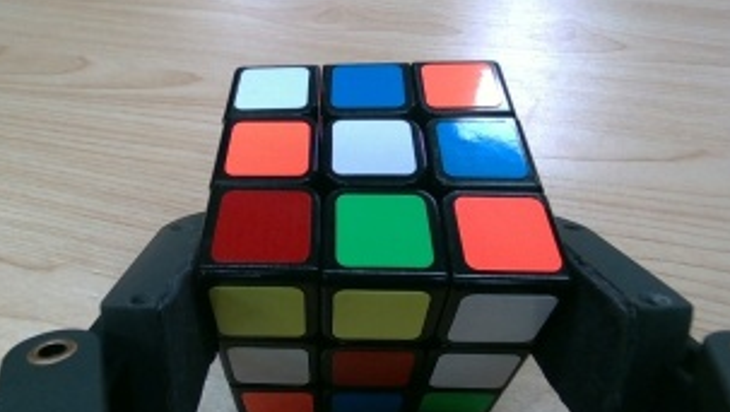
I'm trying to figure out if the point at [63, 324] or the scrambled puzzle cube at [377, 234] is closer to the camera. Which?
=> scrambled puzzle cube at [377, 234]
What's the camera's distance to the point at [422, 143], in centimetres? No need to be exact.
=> 9
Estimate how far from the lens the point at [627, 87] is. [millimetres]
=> 205
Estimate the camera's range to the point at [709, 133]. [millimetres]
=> 189
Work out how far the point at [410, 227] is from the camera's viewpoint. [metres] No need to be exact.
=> 0.08
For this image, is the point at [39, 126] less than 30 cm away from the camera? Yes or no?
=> yes
